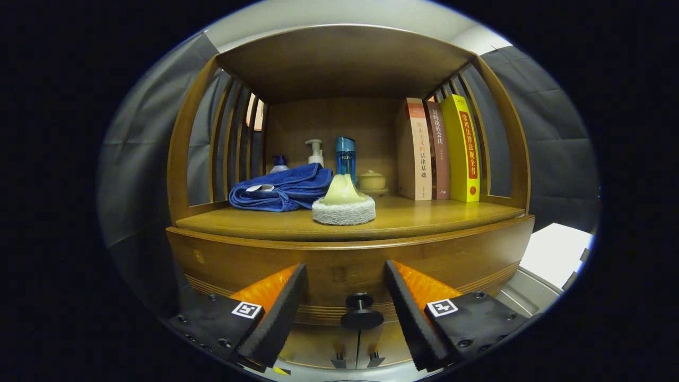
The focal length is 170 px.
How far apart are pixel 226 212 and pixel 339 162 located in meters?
0.325

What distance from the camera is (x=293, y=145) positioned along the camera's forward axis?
51.8 cm

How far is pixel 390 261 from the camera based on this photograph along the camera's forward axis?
14.2cm

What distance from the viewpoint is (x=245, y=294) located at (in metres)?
0.082

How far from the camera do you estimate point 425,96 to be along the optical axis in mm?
454

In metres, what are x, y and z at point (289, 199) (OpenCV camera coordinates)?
(-0.089, 0.002, 0.278)

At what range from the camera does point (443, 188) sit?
35.7 centimetres

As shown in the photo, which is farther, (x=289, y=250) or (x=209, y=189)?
(x=209, y=189)

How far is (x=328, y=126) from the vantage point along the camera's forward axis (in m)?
0.513

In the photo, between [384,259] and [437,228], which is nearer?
[384,259]

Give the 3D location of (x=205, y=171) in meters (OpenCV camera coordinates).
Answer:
(-0.742, -0.162, 0.704)

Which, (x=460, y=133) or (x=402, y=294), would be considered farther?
(x=460, y=133)

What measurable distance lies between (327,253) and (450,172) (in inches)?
14.01

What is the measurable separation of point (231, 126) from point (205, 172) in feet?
2.024

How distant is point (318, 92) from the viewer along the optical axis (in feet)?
1.485

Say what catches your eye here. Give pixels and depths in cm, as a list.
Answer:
- folded blue towel (281, 188): 28.4 cm
- blue bottle (345, 154): 46.0 cm
- countertop (424, 215): 22.2 cm
- white pump bottle (315, 153): 49.2 cm
- small lidded yellow pot (372, 181): 44.9 cm

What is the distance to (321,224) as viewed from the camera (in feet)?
0.651

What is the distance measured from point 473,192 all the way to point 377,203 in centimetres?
21.3
